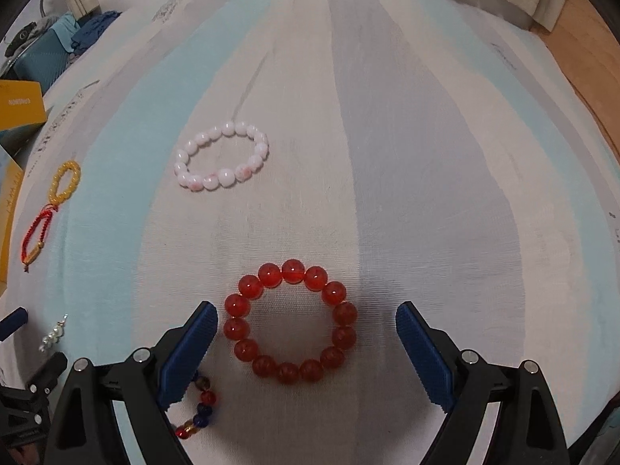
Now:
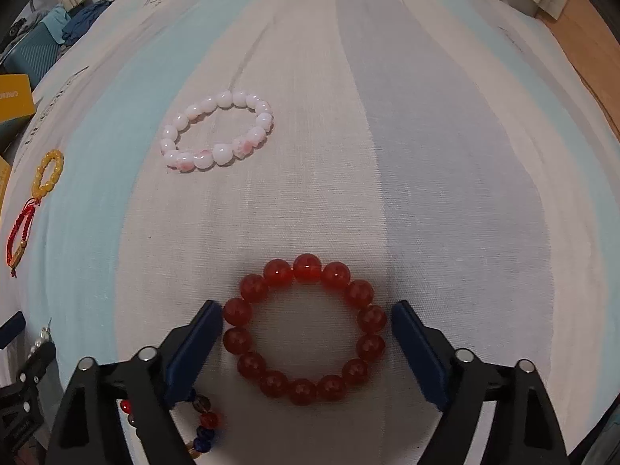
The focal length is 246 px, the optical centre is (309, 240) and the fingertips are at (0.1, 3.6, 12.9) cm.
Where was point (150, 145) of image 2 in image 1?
[165, 166]
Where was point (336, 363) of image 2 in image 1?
[315, 350]
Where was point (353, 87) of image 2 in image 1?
[339, 117]
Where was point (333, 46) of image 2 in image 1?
[326, 77]
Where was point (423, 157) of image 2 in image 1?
[397, 179]
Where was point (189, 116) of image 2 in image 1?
[198, 142]
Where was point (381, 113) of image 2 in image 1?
[363, 141]
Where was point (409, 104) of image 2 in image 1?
[389, 132]
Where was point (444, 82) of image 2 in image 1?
[426, 107]
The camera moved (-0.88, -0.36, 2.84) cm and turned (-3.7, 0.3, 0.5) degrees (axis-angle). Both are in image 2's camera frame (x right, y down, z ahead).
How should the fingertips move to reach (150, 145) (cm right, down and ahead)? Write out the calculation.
Same point in image 1: (165, 166)
Lens distortion: too large to triangulate
Depth by eye ~ 13.7 cm
Right of the camera ~ -11.1 cm
Down from the camera ~ -6.6 cm
From the fingertips = (right, down, depth) - fingertips = (-11.1, -6.6, 13.7) - (0.1, 3.6, 12.9) = (-11.2, -10.2, 0.8) cm
If I closed now, would that point be between the fingertips? no
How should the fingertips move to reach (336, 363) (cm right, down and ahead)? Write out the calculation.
Same point in image 1: (315, 350)
Lens distortion: small
Without the rotation = (315, 350) rotated by (3.7, -0.3, -0.5) degrees = (314, 331)
Disparity in y = 331 - 363 = -32 px
Pixels from centre = 331 - 240 = 91 px
Depth = (focal length * move down - pixels from centre * move ahead) / disparity = (246 * (-0.36) - 91 * 2.84) / (-32) = (-88.56 - 258.44) / (-32) = -347 / (-32) = 10.8 cm
Right of the camera ~ 1.3 cm
Down from the camera ~ 6.0 cm
From the fingertips = (right, down, depth) - fingertips = (1.3, 6.0, 10.8) - (0.1, 3.6, 12.9) = (1.2, 2.4, -2.1) cm
If I closed now, would that point be between the fingertips? maybe
